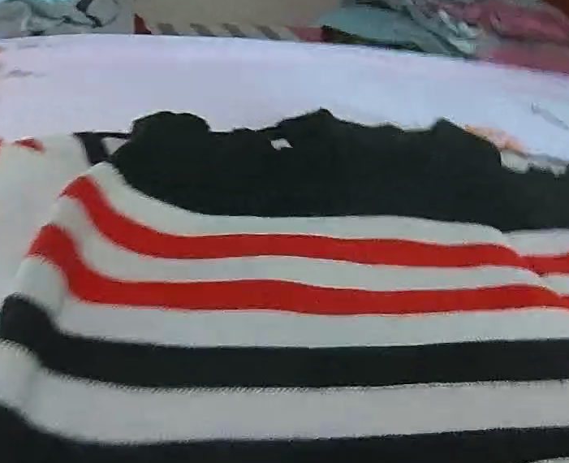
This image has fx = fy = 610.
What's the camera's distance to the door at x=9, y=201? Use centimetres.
no door visible
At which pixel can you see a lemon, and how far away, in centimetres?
not visible
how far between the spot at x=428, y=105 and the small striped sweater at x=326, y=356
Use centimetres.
34.6
